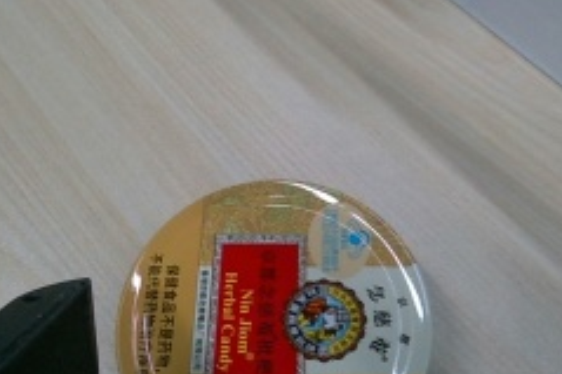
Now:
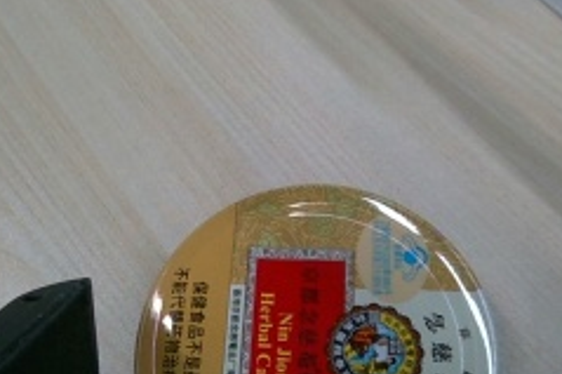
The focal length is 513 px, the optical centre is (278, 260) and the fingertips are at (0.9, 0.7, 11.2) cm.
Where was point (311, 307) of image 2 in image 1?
[269, 283]
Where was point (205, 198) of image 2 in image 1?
[180, 198]
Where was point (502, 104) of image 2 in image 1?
[444, 111]
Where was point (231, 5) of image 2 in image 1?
[203, 31]
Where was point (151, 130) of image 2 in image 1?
[132, 141]
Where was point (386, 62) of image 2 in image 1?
[341, 77]
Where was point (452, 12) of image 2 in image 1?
[399, 33]
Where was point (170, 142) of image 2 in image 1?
[149, 151]
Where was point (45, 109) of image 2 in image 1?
[37, 125]
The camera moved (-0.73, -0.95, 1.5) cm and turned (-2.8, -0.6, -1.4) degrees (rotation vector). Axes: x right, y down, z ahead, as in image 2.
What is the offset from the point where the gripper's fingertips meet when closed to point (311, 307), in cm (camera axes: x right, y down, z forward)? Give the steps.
Same point in image 1: (269, 283)
Lens distortion: small
With the camera's turn undone = (269, 283) rotated by (2.8, 0.6, 1.4) degrees = (274, 258)
Disparity in y = 258 - 307 = -49 px
Pixels from centre = 258 - 260 = -2 px
Depth = (focal length × move down - pixels from centre × move ahead) / disparity = (513 × (-0.95) - (-2) × 1.5) / (-49) = (-487.35 - (-3)) / (-49) = -484.35 / (-49) = 9.9 cm
Right of the camera = (x - centre x) × depth / focal length = (311 - 278) × 9.9 / 513 = 0.6 cm
Down from the camera = (y - centre y) × depth / focal length = (307 - 260) × 9.9 / 513 = 0.9 cm
From the fingertips = (right, down, depth) - fingertips = (0.6, 0.9, 9.9) - (0.9, 0.7, 11.2) = (-0.3, 0.2, -1.3) cm
Between the fingers? yes
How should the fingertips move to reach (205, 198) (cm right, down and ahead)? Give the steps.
Same point in image 1: (180, 198)
Lens distortion: small
With the camera's turn undone = (180, 198) rotated by (2.8, 0.6, 1.4) degrees = (187, 170)
Disparity in y = 170 - 198 = -28 px
Pixels from centre = 170 - 260 = -90 px
Depth = (focal length × move down - pixels from centre × move ahead) / disparity = (513 × (-0.95) - (-90) × 1.5) / (-28) = (-487.35 - (-135)) / (-28) = -352.35 / (-28) = 12.6 cm
Right of the camera = (x - centre x) × depth / focal length = (205 - 278) × 12.6 / 513 = -1.8 cm
Down from the camera = (y - centre y) × depth / focal length = (198 - 260) × 12.6 / 513 = -1.5 cm
From the fingertips = (right, down, depth) - fingertips = (-1.8, -1.5, 12.6) - (0.9, 0.7, 11.2) = (-2.7, -2.2, 1.4) cm
Between the fingers? no
